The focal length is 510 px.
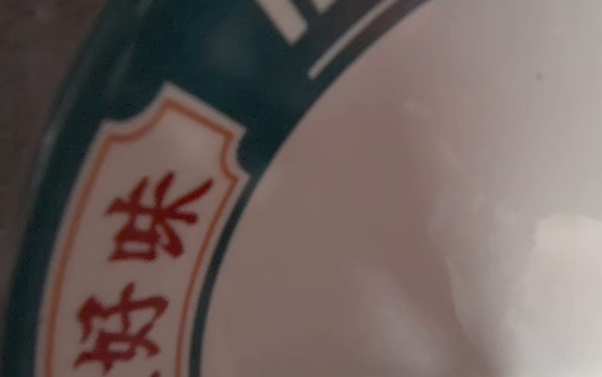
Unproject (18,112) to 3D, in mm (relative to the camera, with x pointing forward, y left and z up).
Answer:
(79, 43, 10)

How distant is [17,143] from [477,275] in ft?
0.260

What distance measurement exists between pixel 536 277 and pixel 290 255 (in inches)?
1.91

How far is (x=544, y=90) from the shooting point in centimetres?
8.2

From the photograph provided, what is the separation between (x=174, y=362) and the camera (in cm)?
7.7

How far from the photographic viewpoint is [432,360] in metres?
0.095

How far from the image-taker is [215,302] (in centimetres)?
7.7

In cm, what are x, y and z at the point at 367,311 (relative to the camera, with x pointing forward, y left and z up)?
(8.8, -1.2, -2.0)

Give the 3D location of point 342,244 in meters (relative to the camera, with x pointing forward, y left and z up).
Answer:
(0.082, -0.007, -0.009)

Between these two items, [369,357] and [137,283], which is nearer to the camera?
[137,283]

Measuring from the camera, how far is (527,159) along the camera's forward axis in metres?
0.086

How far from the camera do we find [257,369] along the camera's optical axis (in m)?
0.085

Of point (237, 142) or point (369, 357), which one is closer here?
point (237, 142)

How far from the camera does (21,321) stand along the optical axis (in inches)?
2.48

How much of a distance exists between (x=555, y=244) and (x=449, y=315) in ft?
0.075

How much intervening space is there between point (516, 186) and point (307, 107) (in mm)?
41

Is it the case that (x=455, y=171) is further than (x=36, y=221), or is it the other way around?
(x=455, y=171)

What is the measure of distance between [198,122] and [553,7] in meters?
0.053

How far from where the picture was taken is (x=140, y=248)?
66 millimetres

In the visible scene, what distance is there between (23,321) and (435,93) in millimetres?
63

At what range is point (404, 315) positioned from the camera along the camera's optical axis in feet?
0.296
